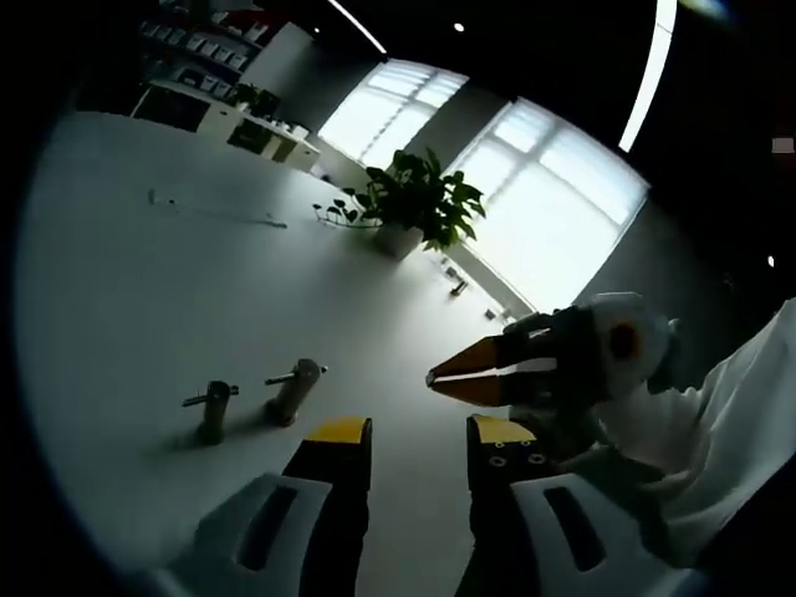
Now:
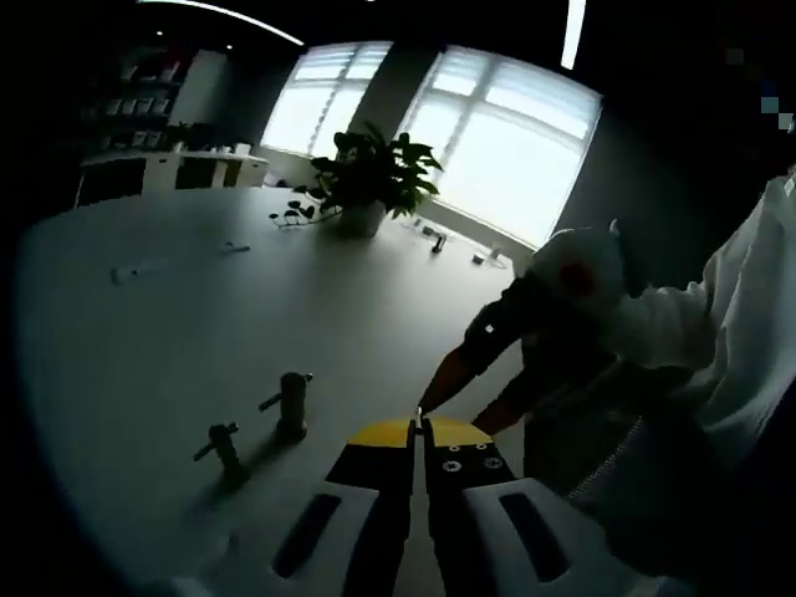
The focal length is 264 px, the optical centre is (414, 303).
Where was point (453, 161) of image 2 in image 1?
[494, 211]
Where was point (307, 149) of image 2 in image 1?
[359, 155]
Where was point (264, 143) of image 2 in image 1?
[321, 135]
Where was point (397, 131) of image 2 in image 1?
[450, 166]
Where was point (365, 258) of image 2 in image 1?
[388, 277]
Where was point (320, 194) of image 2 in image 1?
[366, 202]
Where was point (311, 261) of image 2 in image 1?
[339, 262]
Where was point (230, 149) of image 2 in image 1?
[289, 128]
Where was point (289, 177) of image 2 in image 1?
[335, 175]
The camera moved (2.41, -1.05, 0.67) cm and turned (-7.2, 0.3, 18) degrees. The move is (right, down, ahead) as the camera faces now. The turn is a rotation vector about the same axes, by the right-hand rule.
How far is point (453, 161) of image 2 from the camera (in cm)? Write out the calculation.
Match in image 1: (494, 211)
Lens distortion: too large to triangulate
Estimated depth ≈ 222.4 cm
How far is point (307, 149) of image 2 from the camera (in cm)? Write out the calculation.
Match in image 1: (359, 155)
Lens distortion: too large to triangulate
Estimated depth ≈ 279.4 cm
